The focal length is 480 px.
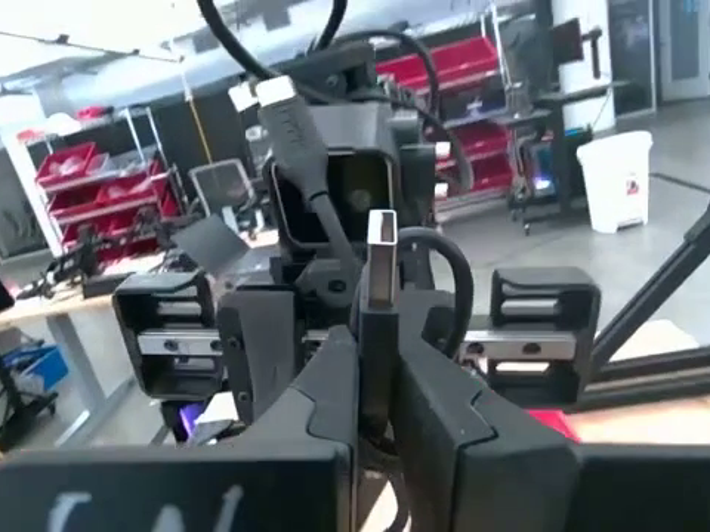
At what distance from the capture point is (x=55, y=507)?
3.5 cm

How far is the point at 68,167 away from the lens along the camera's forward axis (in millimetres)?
4707

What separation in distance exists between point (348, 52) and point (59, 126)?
5604mm

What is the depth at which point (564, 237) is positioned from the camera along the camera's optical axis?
3551 millimetres

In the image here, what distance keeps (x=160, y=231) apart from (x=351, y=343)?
2425 mm

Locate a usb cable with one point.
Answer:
(379, 296)

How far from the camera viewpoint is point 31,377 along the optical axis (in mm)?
2842

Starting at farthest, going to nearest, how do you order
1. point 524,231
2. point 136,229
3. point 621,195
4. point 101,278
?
1. point 524,231
2. point 621,195
3. point 136,229
4. point 101,278

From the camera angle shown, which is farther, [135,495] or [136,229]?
[136,229]

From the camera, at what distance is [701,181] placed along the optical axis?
3.653 m

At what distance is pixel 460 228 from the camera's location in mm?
4324

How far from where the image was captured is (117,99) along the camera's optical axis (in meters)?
4.821

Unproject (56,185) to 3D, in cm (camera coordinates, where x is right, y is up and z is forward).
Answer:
(-301.4, 81.4, 468.0)

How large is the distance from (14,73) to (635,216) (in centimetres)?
568.8

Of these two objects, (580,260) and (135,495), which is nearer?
(135,495)

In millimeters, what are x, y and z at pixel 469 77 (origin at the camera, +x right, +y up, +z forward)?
(998, 1651, 4253)

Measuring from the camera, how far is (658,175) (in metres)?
3.968

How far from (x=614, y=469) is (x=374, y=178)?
151 mm
